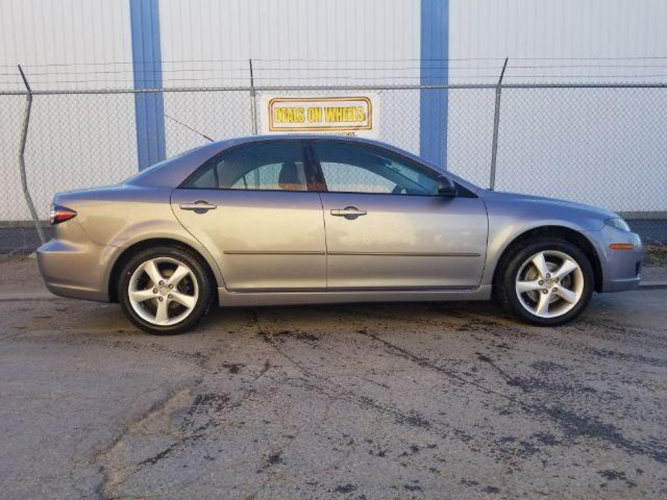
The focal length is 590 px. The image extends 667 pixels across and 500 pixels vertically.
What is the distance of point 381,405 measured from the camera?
320cm

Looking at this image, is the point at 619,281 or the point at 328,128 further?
the point at 328,128

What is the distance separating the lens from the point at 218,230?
439 cm

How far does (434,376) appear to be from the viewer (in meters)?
3.65

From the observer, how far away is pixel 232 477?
98.2 inches

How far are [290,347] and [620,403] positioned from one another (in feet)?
7.02

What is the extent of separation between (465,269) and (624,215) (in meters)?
8.83

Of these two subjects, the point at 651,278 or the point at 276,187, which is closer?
the point at 276,187

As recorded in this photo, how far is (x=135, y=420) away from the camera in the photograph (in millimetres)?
3047

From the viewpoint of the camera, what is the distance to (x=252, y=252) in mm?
4422

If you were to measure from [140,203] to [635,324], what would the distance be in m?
4.06

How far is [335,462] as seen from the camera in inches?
103

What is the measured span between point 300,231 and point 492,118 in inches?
339

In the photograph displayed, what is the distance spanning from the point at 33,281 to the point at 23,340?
2.46 m

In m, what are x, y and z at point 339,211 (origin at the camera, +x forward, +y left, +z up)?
(4.47, -0.04, 0.29)

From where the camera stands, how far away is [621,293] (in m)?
6.09

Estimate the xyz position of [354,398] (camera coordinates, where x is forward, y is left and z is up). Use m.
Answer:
(3.30, -0.11, -0.83)

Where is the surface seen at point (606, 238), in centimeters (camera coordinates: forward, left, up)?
(472, -218, 9)

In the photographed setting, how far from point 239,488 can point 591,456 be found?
156cm

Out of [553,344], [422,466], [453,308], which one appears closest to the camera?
[422,466]

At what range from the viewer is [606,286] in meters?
4.77

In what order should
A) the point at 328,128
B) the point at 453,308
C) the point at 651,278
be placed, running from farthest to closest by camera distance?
the point at 328,128 → the point at 651,278 → the point at 453,308

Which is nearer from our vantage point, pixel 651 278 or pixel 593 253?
pixel 593 253
